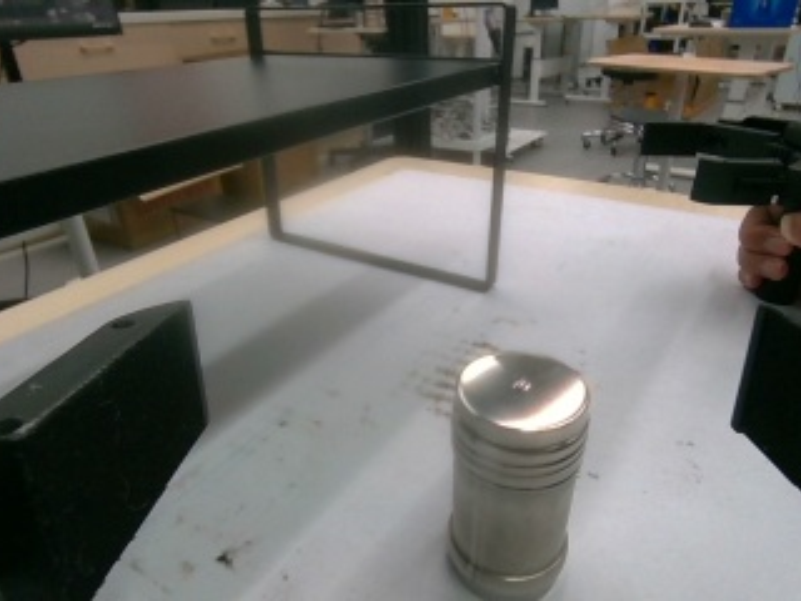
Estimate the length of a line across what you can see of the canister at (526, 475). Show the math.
Real size ~ 3.7 cm
Endpoints: (455, 474), (578, 477)
Apparent size = sqrt((578 - 455)**2 + (477 - 474)**2) = 123 px
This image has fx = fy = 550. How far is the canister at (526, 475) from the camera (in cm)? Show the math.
Depth = focal length * real size / apparent size = 550 * 3.7 / 123 = 16.5 cm
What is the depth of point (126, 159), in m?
0.15
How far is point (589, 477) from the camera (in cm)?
23.4
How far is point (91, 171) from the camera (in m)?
0.14
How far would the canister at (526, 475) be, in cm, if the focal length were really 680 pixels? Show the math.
Depth = focal length * real size / apparent size = 680 * 3.7 / 123 = 20.5 cm
